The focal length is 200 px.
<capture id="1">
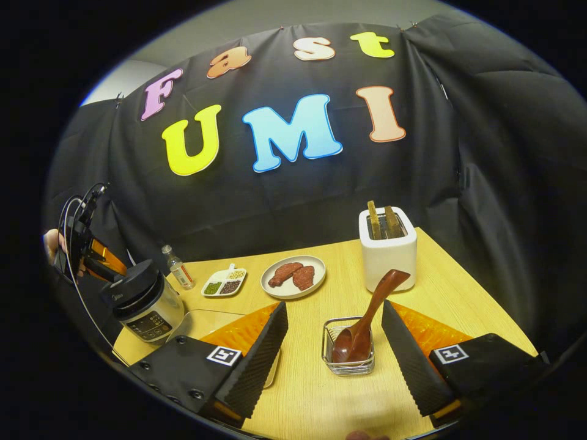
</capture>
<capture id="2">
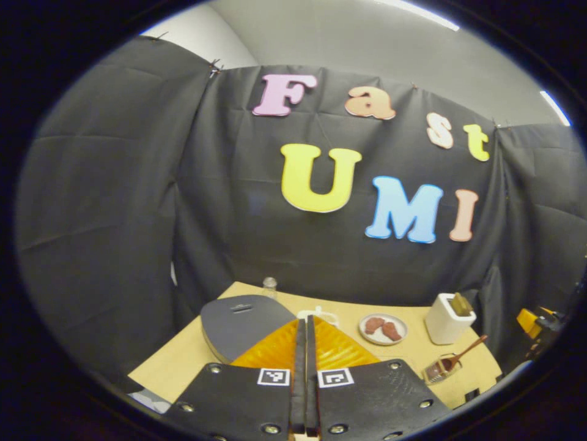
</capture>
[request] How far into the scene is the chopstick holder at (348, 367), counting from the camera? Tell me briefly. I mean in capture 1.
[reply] It's 195 mm away.
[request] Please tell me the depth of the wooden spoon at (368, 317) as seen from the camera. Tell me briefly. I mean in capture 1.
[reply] Roughly 213 mm from the viewpoint.
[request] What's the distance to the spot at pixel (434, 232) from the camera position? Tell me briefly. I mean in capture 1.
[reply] Depth: 721 mm.
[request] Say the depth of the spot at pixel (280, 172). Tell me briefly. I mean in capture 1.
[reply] It's about 725 mm away.
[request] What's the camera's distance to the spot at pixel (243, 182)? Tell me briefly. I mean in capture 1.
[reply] It's roughly 745 mm from the lens.
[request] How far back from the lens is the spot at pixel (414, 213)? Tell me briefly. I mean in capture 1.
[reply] It's 759 mm away.
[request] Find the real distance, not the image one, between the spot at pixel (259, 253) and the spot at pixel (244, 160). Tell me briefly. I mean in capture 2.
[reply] 533 mm or so.
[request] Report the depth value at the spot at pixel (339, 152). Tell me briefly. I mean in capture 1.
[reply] The camera is 696 mm from the spot at pixel (339, 152).
